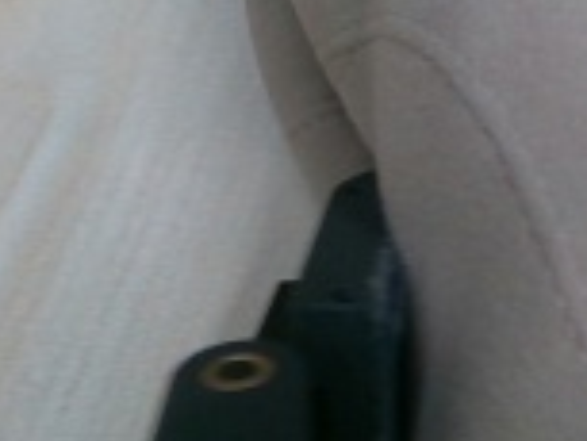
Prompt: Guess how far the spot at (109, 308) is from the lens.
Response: The picture puts the spot at (109, 308) at a depth of 11.9 cm.

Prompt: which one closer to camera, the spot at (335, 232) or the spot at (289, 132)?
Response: For the spot at (335, 232) versus the spot at (289, 132), closer to the camera is the spot at (335, 232).

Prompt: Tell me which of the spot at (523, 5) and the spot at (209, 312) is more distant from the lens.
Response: Of the spot at (523, 5) and the spot at (209, 312), the one sitting further away is the spot at (209, 312).

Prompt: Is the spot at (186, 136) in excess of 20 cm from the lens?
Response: no

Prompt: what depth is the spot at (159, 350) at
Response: The spot at (159, 350) has a depth from the camera of 11.7 cm.

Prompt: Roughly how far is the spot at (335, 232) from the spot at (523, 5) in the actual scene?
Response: Going straight from the spot at (335, 232) to the spot at (523, 5) covers 3.0 cm.

